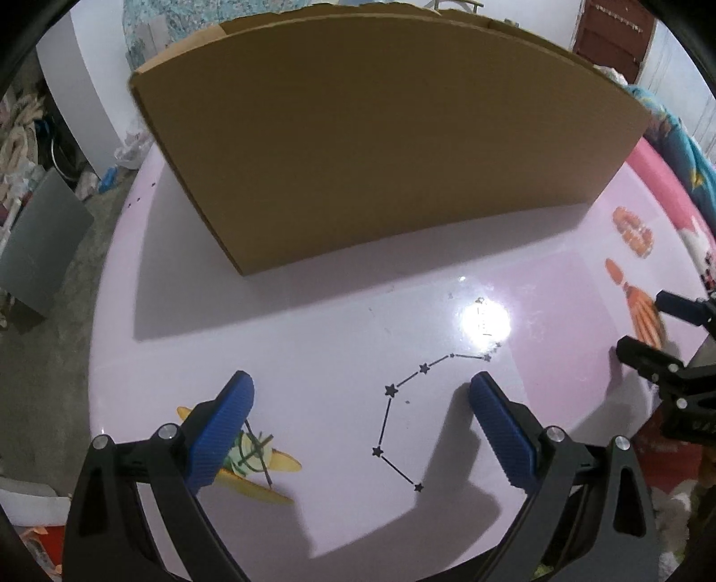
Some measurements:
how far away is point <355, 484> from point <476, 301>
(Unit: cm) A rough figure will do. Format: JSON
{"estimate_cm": 10}
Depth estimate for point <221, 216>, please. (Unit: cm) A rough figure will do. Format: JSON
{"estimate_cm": 9}
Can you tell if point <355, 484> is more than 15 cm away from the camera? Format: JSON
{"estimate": false}
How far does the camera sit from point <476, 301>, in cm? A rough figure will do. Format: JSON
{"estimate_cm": 13}
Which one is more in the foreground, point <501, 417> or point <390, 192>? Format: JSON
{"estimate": "point <501, 417>"}
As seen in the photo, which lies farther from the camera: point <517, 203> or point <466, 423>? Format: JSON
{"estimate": "point <517, 203>"}
